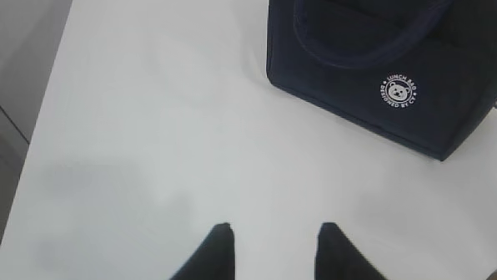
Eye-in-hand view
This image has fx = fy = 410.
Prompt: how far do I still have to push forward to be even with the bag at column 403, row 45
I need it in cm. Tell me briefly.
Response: 25.7 cm more.

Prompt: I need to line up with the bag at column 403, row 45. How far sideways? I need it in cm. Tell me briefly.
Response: Approximately 11.1 cm to the right.

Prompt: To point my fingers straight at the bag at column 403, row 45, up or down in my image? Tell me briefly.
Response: Go up.

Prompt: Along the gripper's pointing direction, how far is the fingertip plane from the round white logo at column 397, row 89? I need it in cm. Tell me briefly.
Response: Roughly 29.1 cm ahead of the tips.

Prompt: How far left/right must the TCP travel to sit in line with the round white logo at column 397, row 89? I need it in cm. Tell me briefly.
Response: Just about 12.1 cm to the right.

